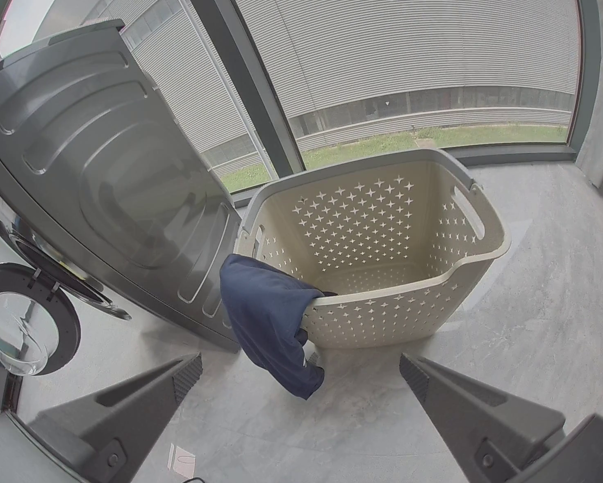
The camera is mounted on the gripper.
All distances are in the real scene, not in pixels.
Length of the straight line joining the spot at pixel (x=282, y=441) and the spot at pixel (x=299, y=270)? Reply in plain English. Measured point to point, the spot at pixel (x=282, y=441) and the spot at pixel (x=299, y=270) are 17.1 inches apart.
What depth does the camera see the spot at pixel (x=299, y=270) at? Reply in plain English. The distance from the camera to the spot at pixel (x=299, y=270) comes out to 21.8 inches.
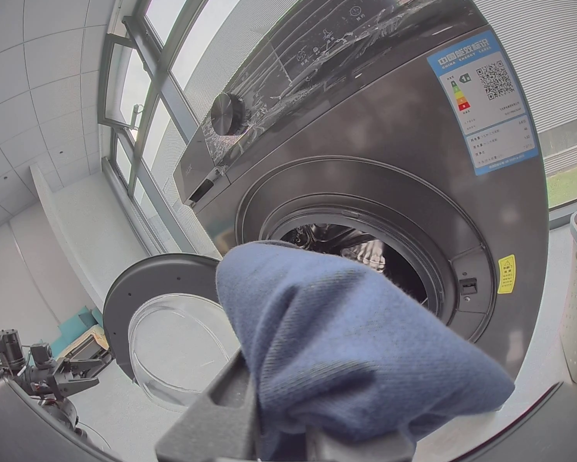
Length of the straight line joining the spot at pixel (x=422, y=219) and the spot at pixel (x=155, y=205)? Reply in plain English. Measured point to point, the spot at pixel (x=422, y=219) and the spot at pixel (x=155, y=205) are 115.5 inches apart.
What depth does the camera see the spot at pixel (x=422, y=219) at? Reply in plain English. The distance from the camera to the spot at pixel (x=422, y=219) comes out to 7.6 inches.
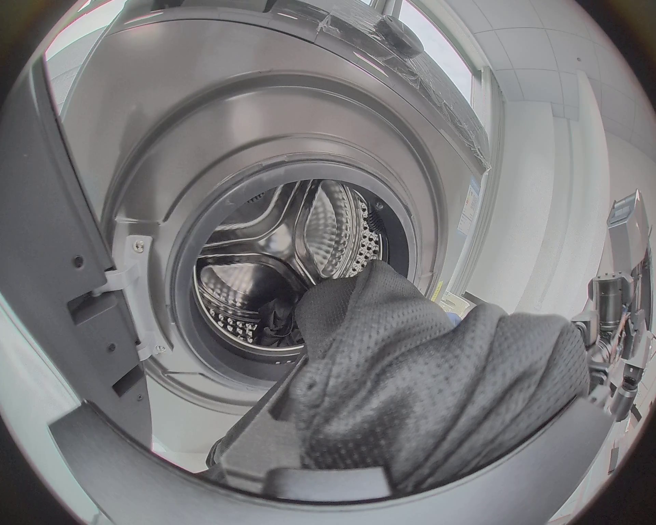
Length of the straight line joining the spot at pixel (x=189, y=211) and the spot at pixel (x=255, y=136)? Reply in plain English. Measured point to point, the spot at pixel (x=189, y=211) and the spot at pixel (x=255, y=136) are 3.0 inches apart.
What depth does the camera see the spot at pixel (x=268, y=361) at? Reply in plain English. The distance from the camera to the spot at pixel (x=268, y=361) comes out to 10.4 inches.
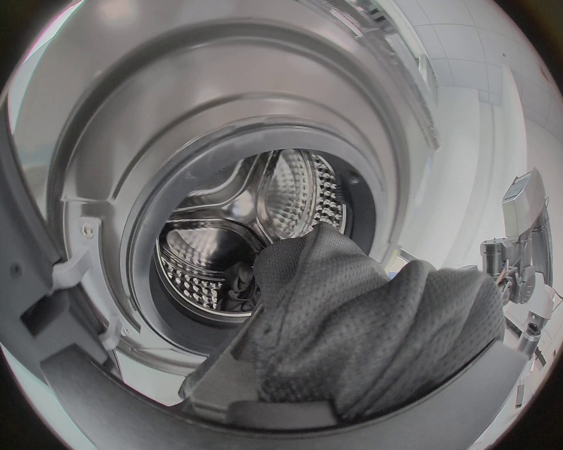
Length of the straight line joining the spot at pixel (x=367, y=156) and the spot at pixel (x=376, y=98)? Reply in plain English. Measured point to point, the spot at pixel (x=367, y=156) and the spot at pixel (x=376, y=98) are 2.4 inches apart.
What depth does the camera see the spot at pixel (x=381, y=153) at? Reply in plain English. The distance from the camera to the spot at pixel (x=381, y=153) comes out to 5.6 inches.
